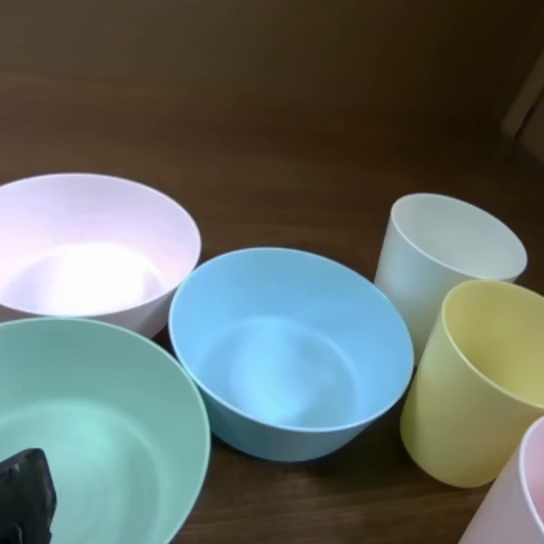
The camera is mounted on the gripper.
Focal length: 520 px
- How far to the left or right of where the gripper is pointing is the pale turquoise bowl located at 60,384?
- For the fingers to line up with the pale turquoise bowl located at 60,384, the hand should shift 11.5 cm left.
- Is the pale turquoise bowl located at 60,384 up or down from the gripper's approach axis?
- To aim directly at the pale turquoise bowl located at 60,384, the end effector must shift, in its own frame, down.
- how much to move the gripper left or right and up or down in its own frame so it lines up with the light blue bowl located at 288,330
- Aligning the claw with the light blue bowl located at 288,330 in the tool frame takes 1.6 cm left and 8.2 cm down.
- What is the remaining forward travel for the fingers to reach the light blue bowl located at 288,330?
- Depth-wise, along the approach, the light blue bowl located at 288,330 lies in front of the fingers by 20.1 cm.
